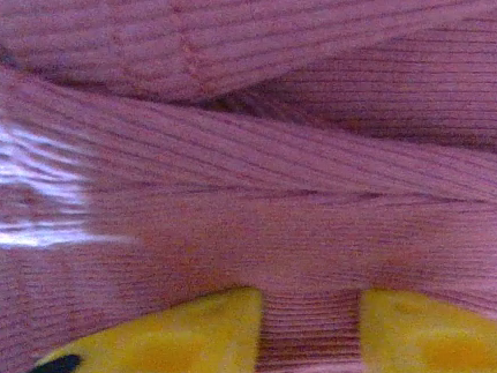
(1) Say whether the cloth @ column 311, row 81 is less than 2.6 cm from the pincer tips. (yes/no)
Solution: no
